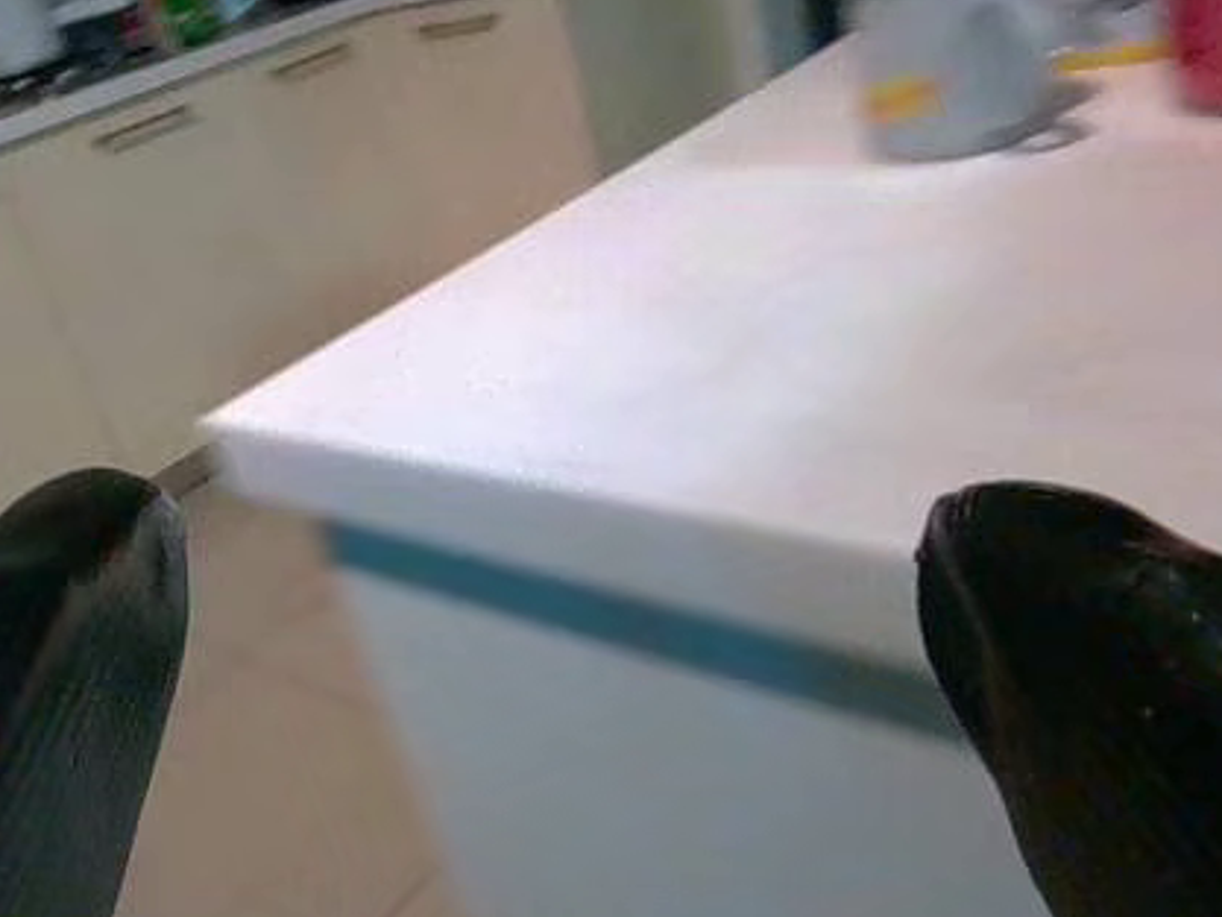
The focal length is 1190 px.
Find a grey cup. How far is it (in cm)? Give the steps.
Pixel: (956, 45)
Opposite edges: (858, 67), (1052, 39)
Size in pixels = sqrt((1052 - 858)^2 + (67 - 39)^2) = 196 px
Actual size ≈ 7.6 cm
Distance = focal length * actual size / size in pixels = 1190 * 7.6 / 196 = 46.1 cm
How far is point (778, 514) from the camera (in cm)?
29.3
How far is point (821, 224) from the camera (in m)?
0.479
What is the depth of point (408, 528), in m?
0.385
